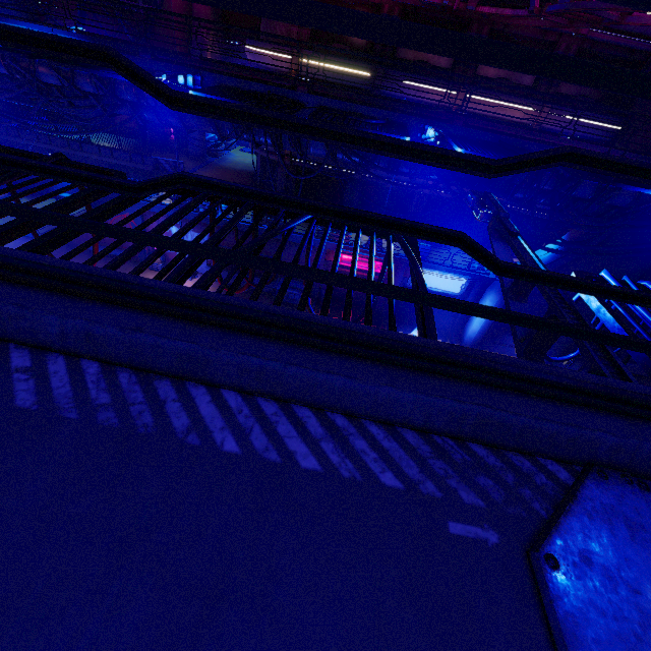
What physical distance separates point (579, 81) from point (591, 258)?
866 inches

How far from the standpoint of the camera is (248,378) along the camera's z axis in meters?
1.35

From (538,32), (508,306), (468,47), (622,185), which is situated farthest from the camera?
(538,32)

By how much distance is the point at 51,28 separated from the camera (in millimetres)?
13477

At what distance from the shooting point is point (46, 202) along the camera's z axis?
1102 inches

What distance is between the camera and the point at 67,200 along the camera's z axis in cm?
284

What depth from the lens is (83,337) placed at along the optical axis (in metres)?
1.35

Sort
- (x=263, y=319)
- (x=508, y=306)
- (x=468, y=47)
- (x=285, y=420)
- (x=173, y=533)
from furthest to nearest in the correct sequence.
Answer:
(x=508, y=306), (x=263, y=319), (x=285, y=420), (x=173, y=533), (x=468, y=47)

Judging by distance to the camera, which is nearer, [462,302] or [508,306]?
[462,302]

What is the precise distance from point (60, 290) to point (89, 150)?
108 feet

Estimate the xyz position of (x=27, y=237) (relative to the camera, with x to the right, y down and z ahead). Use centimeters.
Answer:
(-2181, -645, 2386)

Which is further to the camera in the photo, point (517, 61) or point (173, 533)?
point (173, 533)

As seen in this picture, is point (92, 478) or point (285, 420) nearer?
point (92, 478)

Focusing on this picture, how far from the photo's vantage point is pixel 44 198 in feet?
9.45

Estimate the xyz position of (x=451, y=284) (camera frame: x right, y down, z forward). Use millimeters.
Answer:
(8249, -2705, 21375)

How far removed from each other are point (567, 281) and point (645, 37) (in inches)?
1075

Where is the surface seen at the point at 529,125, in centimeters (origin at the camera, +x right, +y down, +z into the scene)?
(1269, -1243, 2025)

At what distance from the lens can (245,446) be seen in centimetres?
119

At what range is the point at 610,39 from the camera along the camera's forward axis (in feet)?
57.0

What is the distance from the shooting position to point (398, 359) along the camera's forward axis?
1.40 metres

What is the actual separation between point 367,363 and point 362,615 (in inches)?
32.2

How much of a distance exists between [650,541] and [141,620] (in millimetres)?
1623

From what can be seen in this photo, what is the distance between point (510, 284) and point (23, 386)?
3261 mm
